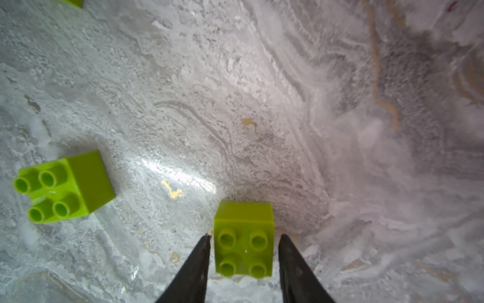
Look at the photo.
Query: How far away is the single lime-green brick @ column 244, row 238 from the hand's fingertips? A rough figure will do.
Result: 1 centimeter
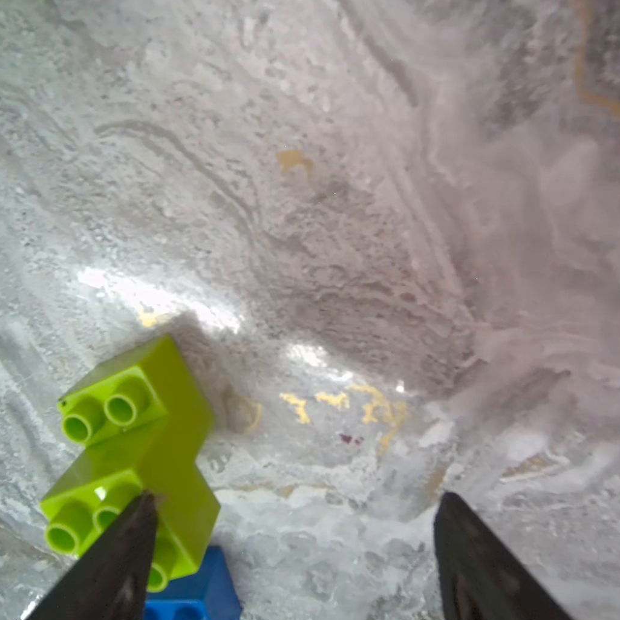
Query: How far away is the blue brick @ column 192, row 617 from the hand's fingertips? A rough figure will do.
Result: 7 centimeters
